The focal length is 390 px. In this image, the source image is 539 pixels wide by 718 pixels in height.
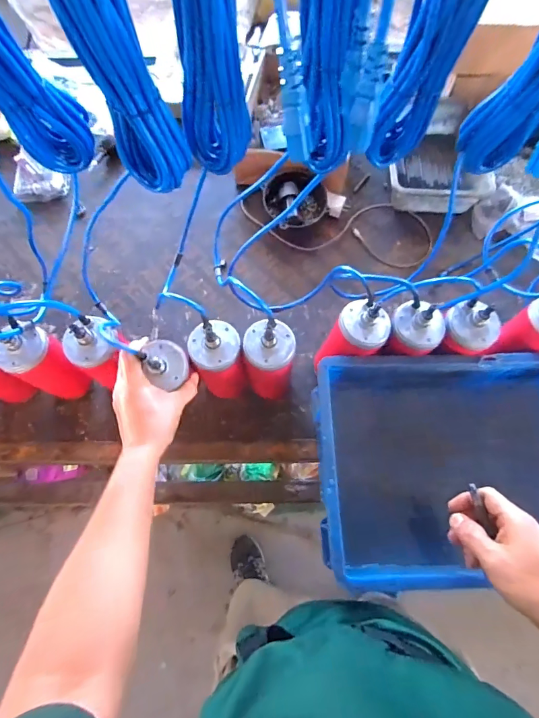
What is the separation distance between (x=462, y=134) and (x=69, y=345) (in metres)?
0.567

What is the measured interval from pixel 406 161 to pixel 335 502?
0.739 m

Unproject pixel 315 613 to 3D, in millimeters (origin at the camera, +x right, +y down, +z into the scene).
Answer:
(58, 320, 488)

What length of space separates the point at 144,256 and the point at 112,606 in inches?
24.68

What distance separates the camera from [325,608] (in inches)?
19.81

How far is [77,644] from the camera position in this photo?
348mm

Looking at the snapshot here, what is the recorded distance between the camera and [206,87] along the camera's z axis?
0.356 metres

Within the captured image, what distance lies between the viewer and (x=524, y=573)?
1.226 feet

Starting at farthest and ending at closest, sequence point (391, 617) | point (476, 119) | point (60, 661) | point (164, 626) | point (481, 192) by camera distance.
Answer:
point (164, 626), point (481, 192), point (391, 617), point (476, 119), point (60, 661)

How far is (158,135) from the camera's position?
375 millimetres

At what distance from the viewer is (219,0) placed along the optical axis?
29.2cm

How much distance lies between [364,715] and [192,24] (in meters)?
0.549

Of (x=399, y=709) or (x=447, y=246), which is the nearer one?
(x=399, y=709)

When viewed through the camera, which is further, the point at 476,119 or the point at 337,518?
the point at 337,518

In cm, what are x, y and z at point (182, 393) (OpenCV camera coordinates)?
(-11.8, 4.7, 53.0)

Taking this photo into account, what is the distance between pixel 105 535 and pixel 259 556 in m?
0.967

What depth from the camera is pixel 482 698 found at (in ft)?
1.101

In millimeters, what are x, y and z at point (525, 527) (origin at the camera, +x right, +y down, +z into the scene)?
(265, 175, 403)

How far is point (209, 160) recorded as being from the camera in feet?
1.428

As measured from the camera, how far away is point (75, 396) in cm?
65.6

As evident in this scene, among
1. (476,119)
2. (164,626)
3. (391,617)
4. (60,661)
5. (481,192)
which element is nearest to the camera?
(60,661)

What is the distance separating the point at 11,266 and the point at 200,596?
1.103 m
